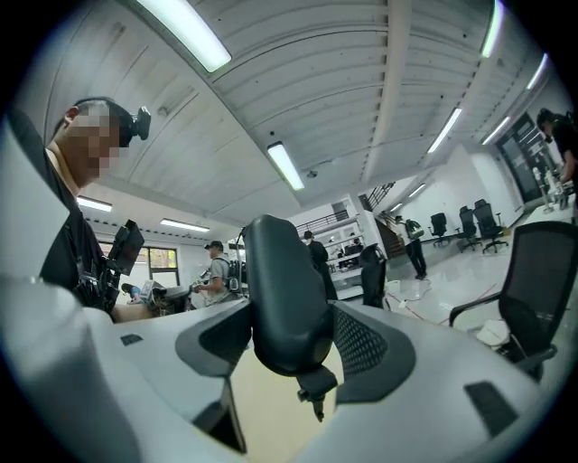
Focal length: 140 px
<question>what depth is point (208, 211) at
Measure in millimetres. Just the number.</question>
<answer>2806</answer>
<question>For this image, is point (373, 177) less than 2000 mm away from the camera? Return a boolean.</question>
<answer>false</answer>
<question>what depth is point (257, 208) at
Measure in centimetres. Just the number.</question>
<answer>340.3</answer>
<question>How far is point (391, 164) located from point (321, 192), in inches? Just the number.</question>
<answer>78.7</answer>
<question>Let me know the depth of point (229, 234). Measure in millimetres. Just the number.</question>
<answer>4595</answer>
